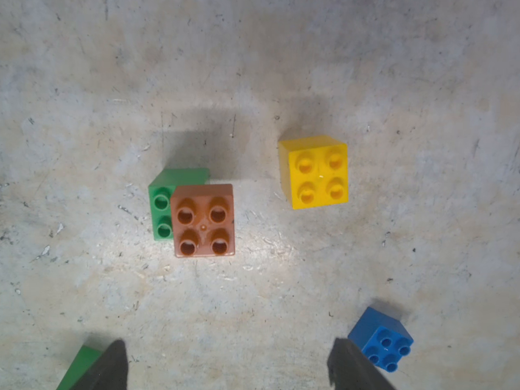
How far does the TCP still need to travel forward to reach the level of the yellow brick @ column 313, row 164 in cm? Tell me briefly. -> 8.0 centimeters ahead.
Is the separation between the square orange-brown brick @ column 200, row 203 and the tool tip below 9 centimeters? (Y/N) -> Y
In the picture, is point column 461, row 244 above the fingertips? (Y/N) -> Y.
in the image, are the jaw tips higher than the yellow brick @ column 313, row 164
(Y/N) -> N.
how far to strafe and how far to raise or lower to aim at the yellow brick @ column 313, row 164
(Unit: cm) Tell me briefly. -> Adjust 4.2 centimeters to the right and 2.7 centimeters up.
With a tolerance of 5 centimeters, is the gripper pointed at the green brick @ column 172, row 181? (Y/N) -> Y
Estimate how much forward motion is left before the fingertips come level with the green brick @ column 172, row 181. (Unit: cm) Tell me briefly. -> Approximately 8.5 centimeters.
